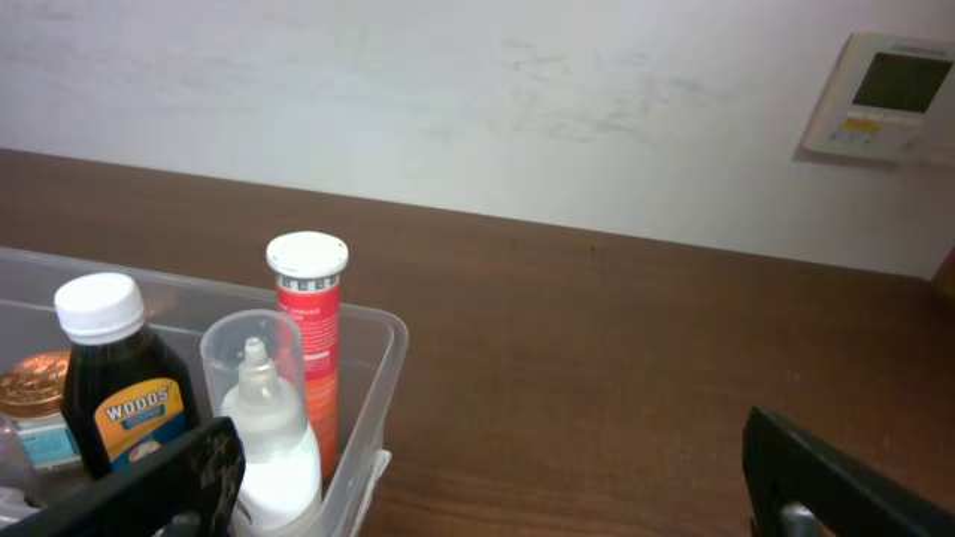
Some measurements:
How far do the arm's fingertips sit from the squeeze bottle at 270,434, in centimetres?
About 10.6 centimeters from the squeeze bottle at 270,434.

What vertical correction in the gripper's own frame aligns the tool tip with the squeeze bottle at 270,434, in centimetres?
It's 5.3 centimeters down in the gripper's frame.

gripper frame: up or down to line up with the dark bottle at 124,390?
Move down.

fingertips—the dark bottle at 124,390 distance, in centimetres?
20.5 centimeters.

